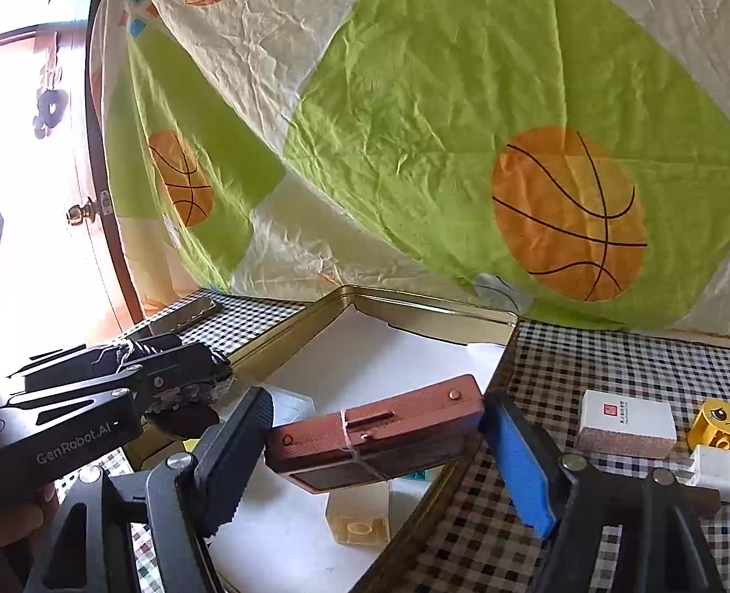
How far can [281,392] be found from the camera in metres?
0.25

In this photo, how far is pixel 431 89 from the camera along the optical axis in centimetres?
26.2

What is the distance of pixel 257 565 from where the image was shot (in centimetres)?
13.9

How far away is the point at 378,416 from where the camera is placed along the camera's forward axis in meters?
0.10

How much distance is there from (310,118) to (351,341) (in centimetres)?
24.1

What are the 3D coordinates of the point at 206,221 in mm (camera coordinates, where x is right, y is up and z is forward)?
(-236, 112, 460)

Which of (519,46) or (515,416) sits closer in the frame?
(515,416)

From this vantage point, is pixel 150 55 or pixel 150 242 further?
pixel 150 242

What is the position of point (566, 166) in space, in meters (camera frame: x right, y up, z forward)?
(0.173, 0.113, 0.240)

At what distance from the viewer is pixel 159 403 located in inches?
5.82

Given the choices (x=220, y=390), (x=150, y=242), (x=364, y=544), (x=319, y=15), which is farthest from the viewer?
(x=150, y=242)

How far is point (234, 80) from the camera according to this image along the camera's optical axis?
339 millimetres

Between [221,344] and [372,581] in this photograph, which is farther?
[221,344]

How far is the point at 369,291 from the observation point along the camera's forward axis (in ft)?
1.23

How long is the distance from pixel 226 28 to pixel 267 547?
52.6 centimetres

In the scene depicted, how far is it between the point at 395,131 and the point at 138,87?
47.3cm

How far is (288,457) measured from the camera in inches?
3.83

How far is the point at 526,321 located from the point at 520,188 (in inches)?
6.24

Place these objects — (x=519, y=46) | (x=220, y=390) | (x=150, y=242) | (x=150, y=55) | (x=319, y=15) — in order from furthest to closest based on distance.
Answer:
(x=150, y=242) > (x=150, y=55) > (x=319, y=15) > (x=519, y=46) > (x=220, y=390)

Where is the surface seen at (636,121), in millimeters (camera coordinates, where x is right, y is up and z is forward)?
(230, 152, 191)

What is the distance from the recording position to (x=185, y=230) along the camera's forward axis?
47.4 centimetres

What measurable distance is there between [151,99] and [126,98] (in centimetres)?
11.2

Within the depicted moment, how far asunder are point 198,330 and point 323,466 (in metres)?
0.40
